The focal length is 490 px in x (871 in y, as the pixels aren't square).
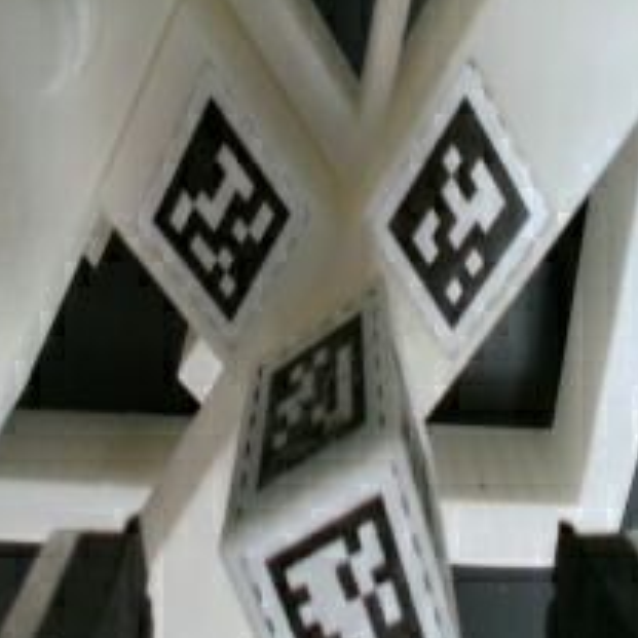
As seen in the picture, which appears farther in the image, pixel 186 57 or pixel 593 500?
pixel 593 500

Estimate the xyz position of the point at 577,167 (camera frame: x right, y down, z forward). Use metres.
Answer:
(0.052, -0.017, 0.099)

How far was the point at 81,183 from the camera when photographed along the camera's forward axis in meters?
0.10

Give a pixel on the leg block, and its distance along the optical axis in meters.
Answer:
[331,476], 0.079 meters

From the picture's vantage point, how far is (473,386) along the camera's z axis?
0.738 ft

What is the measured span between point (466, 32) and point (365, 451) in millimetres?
50

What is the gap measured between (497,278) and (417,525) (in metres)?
0.04

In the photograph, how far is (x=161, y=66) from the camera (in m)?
0.09

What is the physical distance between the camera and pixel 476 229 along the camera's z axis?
0.10 metres

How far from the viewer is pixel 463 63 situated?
3.68 inches

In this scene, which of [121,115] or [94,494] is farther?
[94,494]

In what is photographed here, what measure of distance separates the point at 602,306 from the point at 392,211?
132mm

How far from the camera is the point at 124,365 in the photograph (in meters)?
0.23

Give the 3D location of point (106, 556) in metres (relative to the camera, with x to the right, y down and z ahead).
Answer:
(-0.033, 0.021, 0.076)

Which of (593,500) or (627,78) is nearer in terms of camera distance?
(627,78)

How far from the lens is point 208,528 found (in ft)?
0.42

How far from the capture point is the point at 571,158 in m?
0.10

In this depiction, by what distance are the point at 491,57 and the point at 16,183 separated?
97 millimetres
